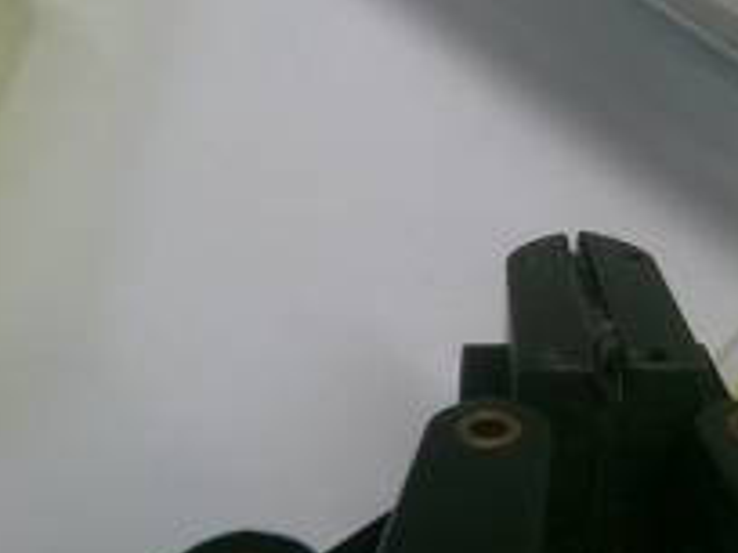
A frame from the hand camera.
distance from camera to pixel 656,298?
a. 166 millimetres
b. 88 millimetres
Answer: b. 88 millimetres
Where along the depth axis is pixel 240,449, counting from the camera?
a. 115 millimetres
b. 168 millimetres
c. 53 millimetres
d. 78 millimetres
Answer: b. 168 millimetres
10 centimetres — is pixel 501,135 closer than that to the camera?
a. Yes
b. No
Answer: b. No
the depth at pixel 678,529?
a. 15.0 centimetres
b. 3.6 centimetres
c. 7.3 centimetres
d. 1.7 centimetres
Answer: c. 7.3 centimetres
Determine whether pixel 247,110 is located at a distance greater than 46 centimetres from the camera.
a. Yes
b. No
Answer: b. No
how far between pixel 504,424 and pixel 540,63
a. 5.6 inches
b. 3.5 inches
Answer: a. 5.6 inches
